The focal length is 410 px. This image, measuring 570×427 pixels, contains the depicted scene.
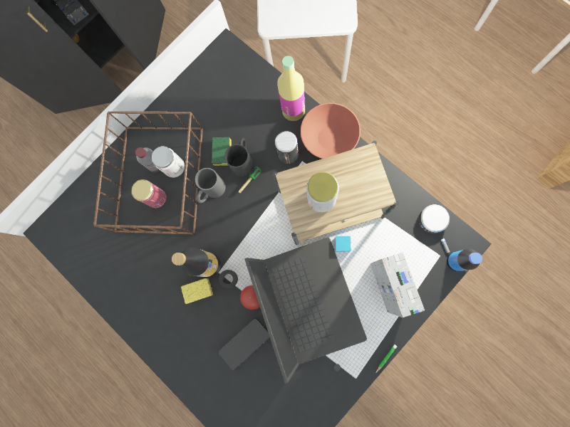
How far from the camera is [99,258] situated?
130.9 cm

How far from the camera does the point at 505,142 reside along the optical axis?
6.859 ft

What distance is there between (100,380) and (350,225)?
1575mm

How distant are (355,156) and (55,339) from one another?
73.14 inches

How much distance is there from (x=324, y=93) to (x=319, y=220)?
4.366 ft

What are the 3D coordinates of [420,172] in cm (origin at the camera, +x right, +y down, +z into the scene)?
(70.0, -21.1, 209.4)

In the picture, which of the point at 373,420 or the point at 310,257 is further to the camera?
the point at 373,420

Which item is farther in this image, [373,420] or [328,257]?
[373,420]

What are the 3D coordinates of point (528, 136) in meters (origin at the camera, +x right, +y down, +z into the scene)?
(1.252, -0.398, 2.088)

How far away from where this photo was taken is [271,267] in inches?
49.36

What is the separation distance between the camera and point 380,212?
1.25 metres

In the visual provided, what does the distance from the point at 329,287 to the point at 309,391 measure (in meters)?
0.31

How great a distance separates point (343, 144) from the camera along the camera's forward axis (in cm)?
131.1

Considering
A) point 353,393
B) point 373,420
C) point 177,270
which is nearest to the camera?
point 353,393

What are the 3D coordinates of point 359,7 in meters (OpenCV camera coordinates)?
(0.419, -1.161, 2.284)

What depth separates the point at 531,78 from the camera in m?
2.14

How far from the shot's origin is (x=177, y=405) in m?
1.98

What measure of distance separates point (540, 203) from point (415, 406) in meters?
1.17

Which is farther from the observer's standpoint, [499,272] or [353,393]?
[499,272]

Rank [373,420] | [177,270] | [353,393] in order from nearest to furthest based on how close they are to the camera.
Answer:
1. [353,393]
2. [177,270]
3. [373,420]

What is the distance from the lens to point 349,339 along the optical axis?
1.20 m

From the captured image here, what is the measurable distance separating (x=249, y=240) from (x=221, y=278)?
0.480 feet

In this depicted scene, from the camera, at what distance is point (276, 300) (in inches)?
47.76
